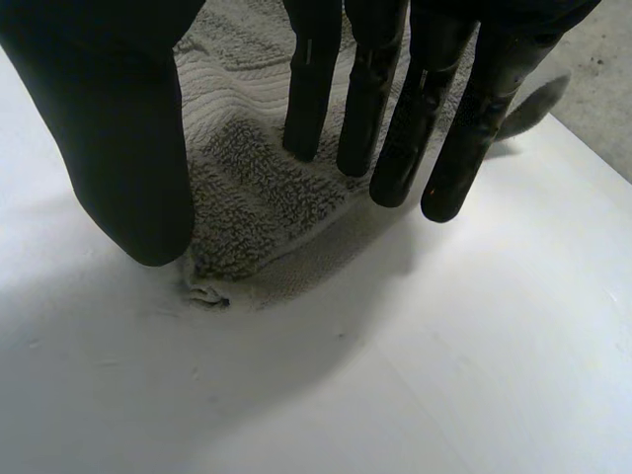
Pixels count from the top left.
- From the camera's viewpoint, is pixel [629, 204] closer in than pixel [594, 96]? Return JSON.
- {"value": true}
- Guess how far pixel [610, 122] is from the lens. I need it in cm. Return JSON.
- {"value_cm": 49.8}
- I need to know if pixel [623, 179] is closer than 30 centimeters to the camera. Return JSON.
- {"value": false}
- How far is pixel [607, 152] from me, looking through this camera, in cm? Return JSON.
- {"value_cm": 50.7}
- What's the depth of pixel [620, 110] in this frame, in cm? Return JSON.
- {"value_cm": 48.8}
